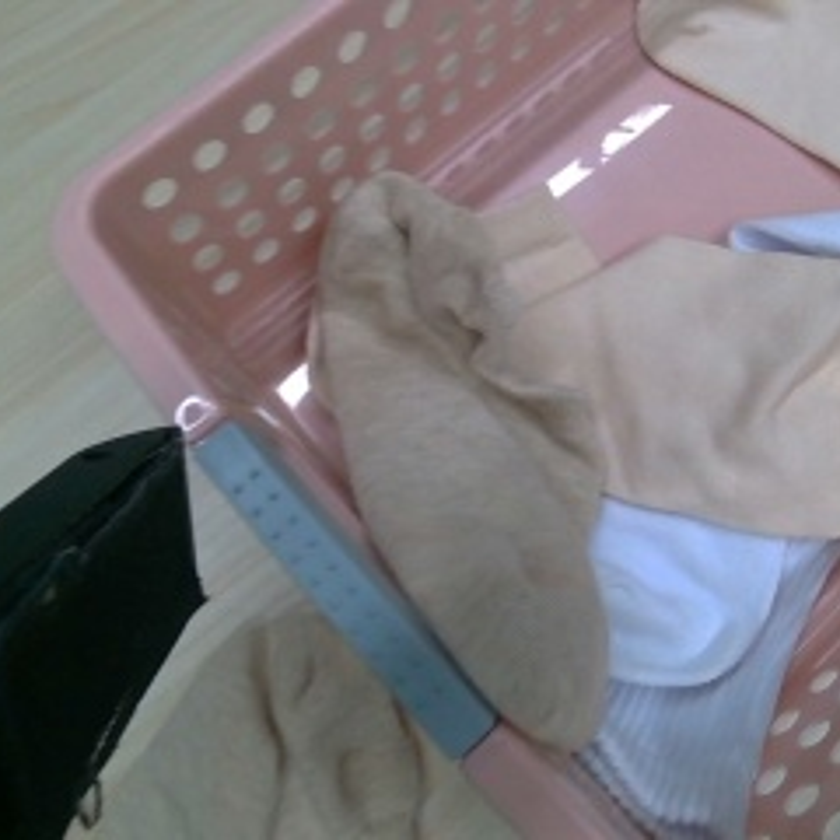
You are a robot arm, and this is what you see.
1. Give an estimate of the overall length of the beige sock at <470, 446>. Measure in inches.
6
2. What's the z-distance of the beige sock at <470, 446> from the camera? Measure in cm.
20
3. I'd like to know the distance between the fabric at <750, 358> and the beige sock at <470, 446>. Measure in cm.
8
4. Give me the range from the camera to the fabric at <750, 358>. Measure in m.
0.21
